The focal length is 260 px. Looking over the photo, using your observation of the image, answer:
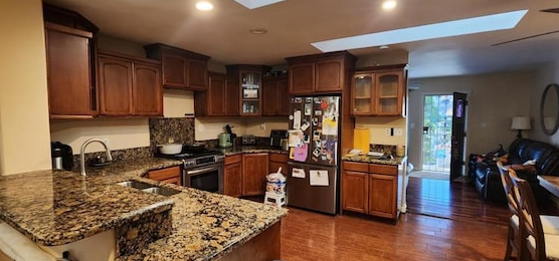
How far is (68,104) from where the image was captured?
2237 mm

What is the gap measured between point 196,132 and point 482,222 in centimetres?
417

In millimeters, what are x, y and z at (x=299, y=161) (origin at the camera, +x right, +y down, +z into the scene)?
(281, 440, 3822)

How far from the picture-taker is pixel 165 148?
3444mm

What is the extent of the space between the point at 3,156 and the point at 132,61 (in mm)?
1555

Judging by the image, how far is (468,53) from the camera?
3676 mm

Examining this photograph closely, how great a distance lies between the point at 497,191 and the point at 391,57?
2678mm

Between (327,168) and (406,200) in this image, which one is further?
(406,200)

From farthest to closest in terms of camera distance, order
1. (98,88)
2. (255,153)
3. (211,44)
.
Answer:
(255,153), (211,44), (98,88)

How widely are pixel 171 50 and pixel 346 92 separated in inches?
94.1

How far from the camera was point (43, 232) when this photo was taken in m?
0.84

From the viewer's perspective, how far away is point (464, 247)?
2.79 m

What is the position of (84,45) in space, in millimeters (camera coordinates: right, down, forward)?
(-1703, -745, 2305)

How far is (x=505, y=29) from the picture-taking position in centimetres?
261

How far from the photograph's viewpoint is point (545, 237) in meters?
1.54

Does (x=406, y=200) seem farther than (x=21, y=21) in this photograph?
Yes

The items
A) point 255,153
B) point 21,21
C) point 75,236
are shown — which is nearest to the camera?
point 75,236

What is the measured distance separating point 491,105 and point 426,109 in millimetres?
1308

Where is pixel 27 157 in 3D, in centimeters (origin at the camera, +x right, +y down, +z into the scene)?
(-178, 19, 187)

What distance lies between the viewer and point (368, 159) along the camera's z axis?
3.55 meters

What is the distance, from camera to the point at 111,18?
2405mm

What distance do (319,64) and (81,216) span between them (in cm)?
331

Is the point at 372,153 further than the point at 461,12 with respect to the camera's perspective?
Yes
